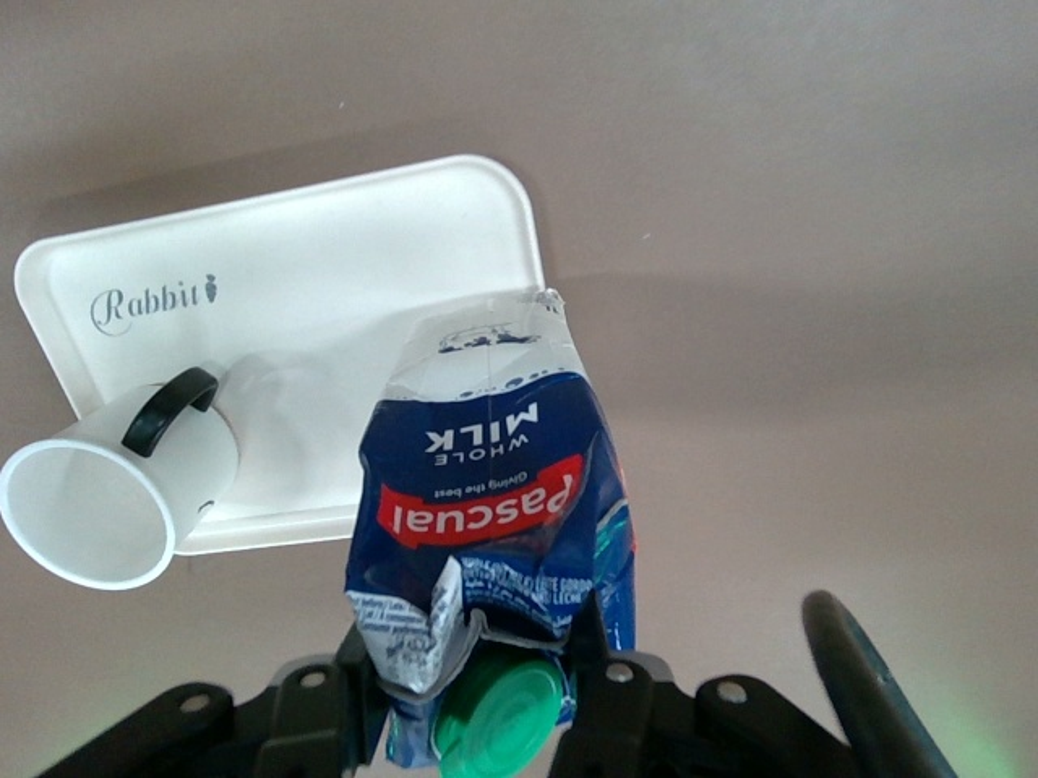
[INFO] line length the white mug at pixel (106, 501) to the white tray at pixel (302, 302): 172 mm.
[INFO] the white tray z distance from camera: 366 mm.
